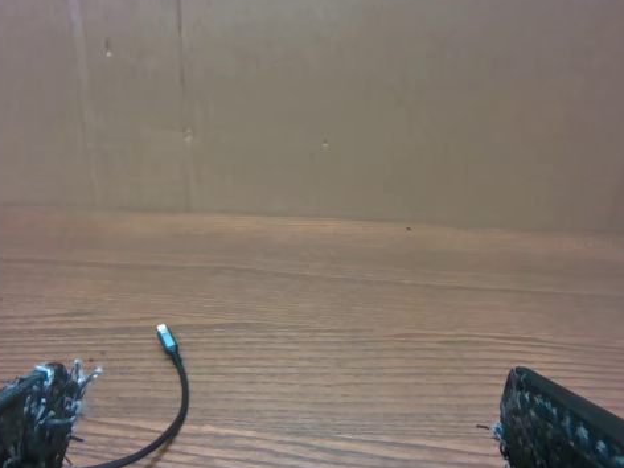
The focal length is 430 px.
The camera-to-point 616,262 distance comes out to 55.3 cm.
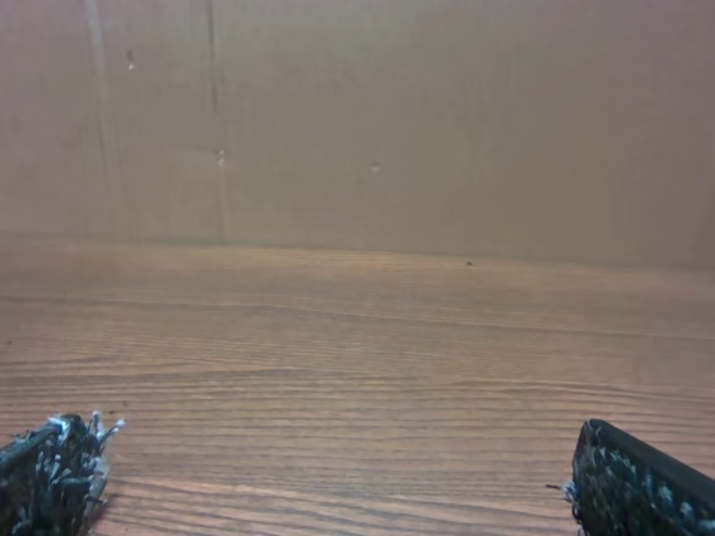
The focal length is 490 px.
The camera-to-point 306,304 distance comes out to 50.6 cm.
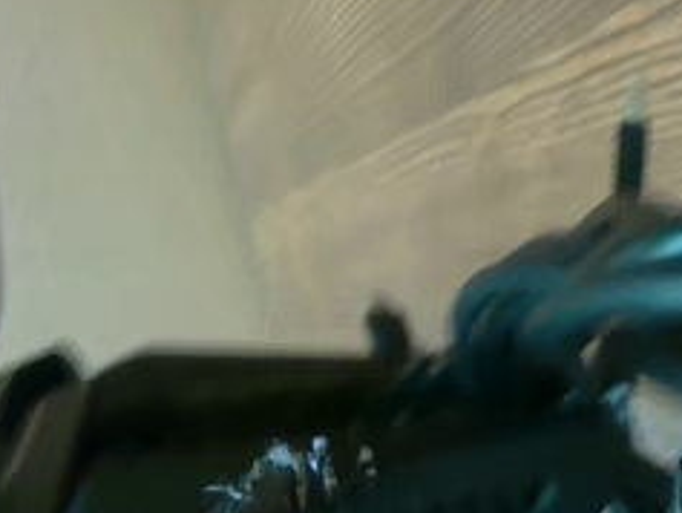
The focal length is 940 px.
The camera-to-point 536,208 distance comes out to 41.7 cm.
